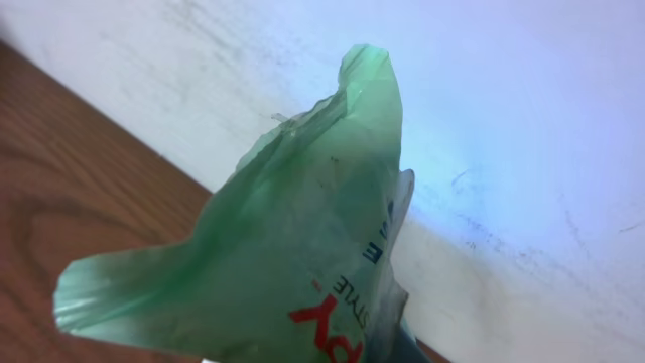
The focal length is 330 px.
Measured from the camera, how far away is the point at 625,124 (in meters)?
0.15

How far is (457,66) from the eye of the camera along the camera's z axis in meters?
0.16

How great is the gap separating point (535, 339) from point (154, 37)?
0.36 meters

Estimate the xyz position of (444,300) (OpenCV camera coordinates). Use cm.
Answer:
(10.3, 9.9, 26.7)

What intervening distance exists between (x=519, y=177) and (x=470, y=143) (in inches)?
1.32

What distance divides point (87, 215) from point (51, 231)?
2.4 centimetres

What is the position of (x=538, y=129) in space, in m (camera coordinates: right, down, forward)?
(0.110, -0.025, 0.162)

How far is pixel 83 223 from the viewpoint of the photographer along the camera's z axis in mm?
247

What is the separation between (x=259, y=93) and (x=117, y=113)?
17.5 centimetres

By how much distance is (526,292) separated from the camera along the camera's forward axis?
226 mm

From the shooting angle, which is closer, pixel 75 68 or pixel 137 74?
pixel 137 74

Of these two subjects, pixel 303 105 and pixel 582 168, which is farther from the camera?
pixel 303 105

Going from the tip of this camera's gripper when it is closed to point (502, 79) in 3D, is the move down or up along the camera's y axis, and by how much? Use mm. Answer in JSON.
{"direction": "up", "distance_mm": 83}

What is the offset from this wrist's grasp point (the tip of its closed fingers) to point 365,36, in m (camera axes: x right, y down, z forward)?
(0.024, -0.110, 0.077)

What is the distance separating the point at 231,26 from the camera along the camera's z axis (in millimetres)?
202

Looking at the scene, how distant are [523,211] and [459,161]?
1.91 inches

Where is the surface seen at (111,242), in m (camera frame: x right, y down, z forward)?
(-0.159, 0.048, 0.248)

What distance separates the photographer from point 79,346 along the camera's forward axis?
206mm

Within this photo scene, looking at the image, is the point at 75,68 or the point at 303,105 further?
the point at 75,68

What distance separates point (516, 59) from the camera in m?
0.15

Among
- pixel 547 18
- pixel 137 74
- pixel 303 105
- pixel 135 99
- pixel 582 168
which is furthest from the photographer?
pixel 135 99

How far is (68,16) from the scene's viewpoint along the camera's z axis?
260mm

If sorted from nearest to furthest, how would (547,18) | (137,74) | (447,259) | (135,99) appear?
(547,18), (447,259), (137,74), (135,99)

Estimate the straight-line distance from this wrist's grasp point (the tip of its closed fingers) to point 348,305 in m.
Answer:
0.02

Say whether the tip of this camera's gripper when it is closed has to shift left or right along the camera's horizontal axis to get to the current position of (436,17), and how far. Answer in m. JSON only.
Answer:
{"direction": "right", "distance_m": 0.055}

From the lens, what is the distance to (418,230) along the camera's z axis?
0.768 feet
